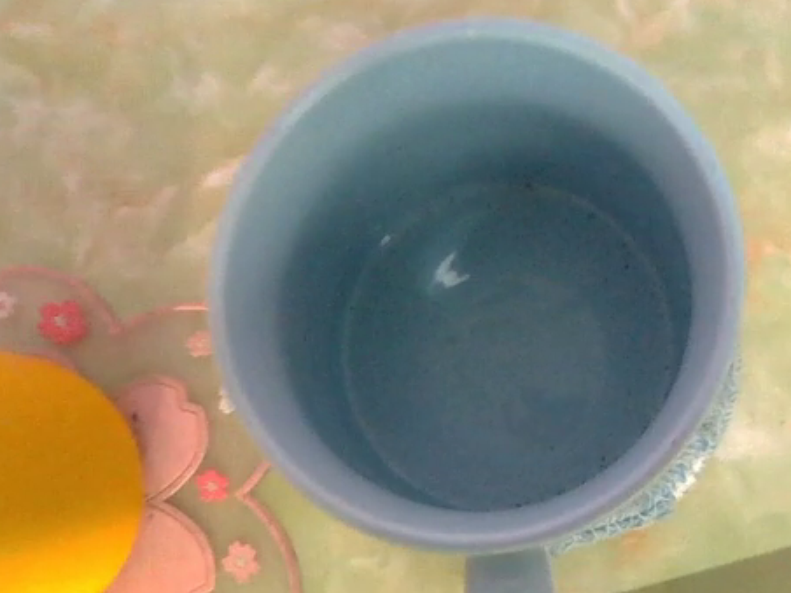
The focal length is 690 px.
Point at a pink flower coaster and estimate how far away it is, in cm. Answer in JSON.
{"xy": [182, 522], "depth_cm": 20.6}
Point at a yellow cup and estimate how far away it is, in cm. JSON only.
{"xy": [23, 488], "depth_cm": 15.3}
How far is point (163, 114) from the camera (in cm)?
22.3
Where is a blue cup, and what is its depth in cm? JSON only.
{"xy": [478, 280], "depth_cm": 20.0}
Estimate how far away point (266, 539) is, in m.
0.204
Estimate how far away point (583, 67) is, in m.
0.116
